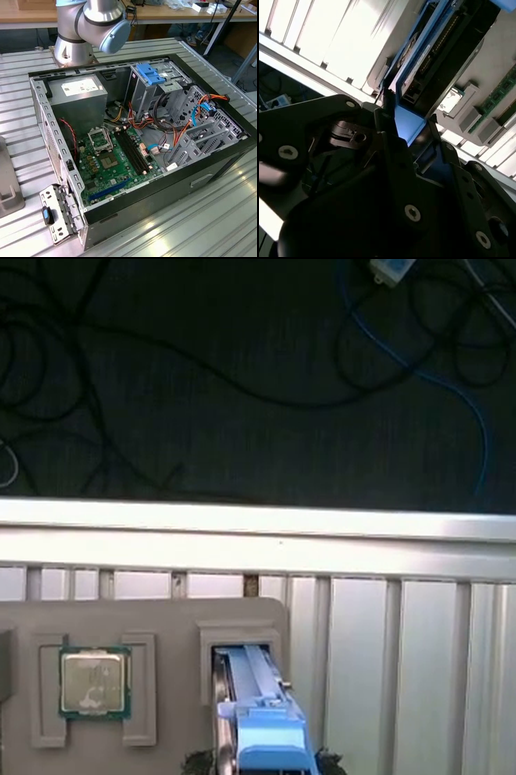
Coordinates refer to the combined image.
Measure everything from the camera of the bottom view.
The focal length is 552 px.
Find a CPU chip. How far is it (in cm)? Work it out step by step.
Position in the image: (95, 682)
Endpoints: (59, 682), (128, 682)
Size in pixels = 128 - 59 = 69 px
True size ≈ 3.6 cm
Depth = focal length × true size / size in pixels = 552 × 3.6 / 69 = 28.8 cm
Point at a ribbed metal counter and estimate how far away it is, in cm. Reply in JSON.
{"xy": [469, 689], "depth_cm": 30.9}
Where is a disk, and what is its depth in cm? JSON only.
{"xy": [255, 689], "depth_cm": 17.8}
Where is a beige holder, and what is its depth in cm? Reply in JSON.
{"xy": [166, 626], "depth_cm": 29.6}
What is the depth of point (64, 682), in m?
0.283
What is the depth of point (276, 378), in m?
1.123
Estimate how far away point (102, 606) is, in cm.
29.5
